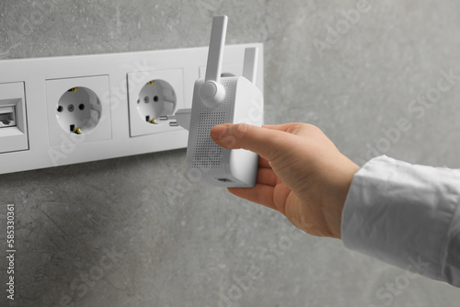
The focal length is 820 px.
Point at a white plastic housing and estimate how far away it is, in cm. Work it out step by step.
Pixel: (212, 153)
Endpoints: (213, 186), (235, 77)
Span in pixels = sqrt((235 - 213)**2 + (186 - 77)**2) = 111 px
True span ~ 10.0 cm
Distance from the camera = focal length * true span / span in pixels = 820 * 10.0 / 111 = 73.9 cm
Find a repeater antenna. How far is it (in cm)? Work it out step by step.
Pixel: (214, 64)
Endpoints: (210, 107), (220, 16)
Span in pixels = sqrt((220 - 210)**2 + (107 - 16)**2) = 92 px
True span ~ 8.1 cm
Distance from the camera = focal length * true span / span in pixels = 820 * 8.1 / 92 = 72.2 cm
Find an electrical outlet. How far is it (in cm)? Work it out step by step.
Pixel: (78, 109)
Endpoints: (78, 78), (79, 142)
Span in pixels = sqrt((79 - 78)**2 + (142 - 78)**2) = 64 px
True span ~ 6.0 cm
Distance from the camera = focal length * true span / span in pixels = 820 * 6.0 / 64 = 76.9 cm
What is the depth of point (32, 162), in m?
0.745
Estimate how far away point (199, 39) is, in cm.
84.2
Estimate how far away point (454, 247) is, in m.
0.684
